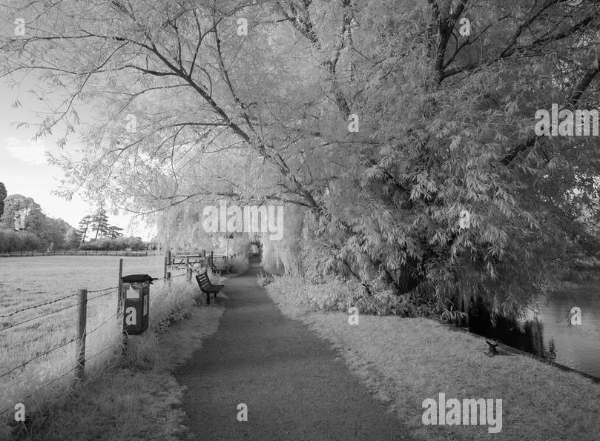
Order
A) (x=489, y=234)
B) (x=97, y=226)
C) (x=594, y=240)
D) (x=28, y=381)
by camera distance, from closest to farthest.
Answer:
(x=28, y=381), (x=489, y=234), (x=594, y=240), (x=97, y=226)

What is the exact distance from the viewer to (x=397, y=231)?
309 inches

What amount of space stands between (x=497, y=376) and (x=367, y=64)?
5.96m

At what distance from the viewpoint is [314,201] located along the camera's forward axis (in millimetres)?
8535

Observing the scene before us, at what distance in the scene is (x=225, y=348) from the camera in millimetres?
6705

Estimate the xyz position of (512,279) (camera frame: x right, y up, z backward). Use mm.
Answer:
(4724, -1422, -8922)

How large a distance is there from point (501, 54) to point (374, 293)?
5662 mm

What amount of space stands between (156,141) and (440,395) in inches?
253

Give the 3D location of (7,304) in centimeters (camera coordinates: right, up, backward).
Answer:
(-972, -277, -1011)

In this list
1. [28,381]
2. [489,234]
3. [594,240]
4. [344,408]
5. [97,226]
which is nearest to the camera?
[28,381]

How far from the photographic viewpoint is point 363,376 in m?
5.36

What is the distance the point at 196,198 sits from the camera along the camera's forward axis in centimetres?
876

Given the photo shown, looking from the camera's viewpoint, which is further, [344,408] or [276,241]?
[276,241]

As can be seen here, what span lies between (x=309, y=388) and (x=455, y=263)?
555 centimetres

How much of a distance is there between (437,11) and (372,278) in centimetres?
611

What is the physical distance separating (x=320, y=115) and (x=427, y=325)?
499 cm

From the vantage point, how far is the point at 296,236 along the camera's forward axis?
12931mm

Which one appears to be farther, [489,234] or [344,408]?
[489,234]

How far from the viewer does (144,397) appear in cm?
399

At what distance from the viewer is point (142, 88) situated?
24.3 ft

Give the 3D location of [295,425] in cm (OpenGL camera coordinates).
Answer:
(-7, -230, -379)

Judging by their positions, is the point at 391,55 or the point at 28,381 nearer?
the point at 28,381

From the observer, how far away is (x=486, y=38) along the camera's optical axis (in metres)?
8.39
